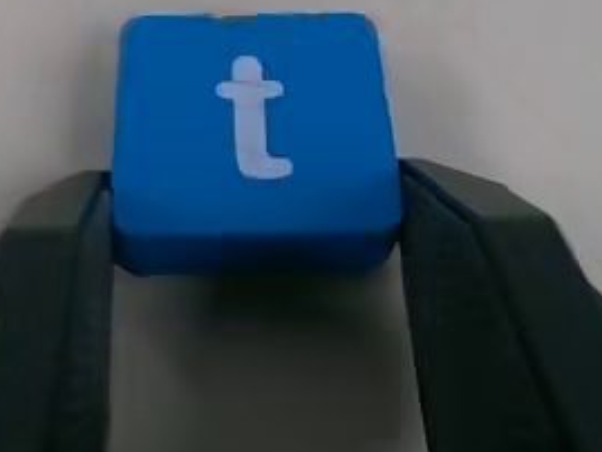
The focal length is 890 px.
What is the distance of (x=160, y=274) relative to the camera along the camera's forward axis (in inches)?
3.82

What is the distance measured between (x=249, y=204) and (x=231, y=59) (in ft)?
0.065

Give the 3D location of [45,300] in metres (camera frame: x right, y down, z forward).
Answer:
(-0.020, 0.006, 0.068)

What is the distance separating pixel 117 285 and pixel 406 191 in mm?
37

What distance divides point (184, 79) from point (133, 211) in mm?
18

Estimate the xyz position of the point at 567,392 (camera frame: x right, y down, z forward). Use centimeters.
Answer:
(1.9, 1.2, 6.5)

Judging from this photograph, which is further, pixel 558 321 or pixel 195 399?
pixel 195 399

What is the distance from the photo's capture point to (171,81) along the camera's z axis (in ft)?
0.330

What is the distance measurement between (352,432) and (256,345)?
1.5 cm

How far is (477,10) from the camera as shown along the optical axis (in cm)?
12.9

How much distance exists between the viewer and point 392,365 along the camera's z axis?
0.349ft

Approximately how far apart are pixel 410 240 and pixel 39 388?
0.046 meters

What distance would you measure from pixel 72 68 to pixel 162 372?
0.141 feet

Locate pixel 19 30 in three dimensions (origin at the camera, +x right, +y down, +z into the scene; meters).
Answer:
(-0.039, -0.027, 0.117)

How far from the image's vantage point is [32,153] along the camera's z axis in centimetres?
11.0

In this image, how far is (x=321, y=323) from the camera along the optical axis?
10.9 centimetres

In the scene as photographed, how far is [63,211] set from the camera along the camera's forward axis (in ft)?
0.269

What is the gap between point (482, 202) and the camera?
0.085 meters

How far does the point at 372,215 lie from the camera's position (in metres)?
0.095

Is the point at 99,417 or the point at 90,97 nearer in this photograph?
the point at 99,417
